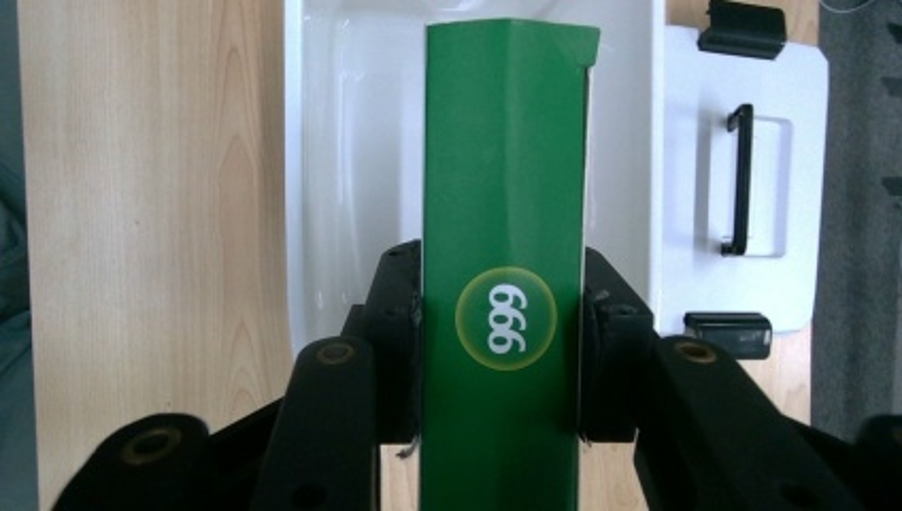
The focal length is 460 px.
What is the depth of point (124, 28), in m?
0.30
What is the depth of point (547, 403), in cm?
8.3
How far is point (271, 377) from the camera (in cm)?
32.2
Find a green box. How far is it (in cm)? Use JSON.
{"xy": [505, 64], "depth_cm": 8.0}
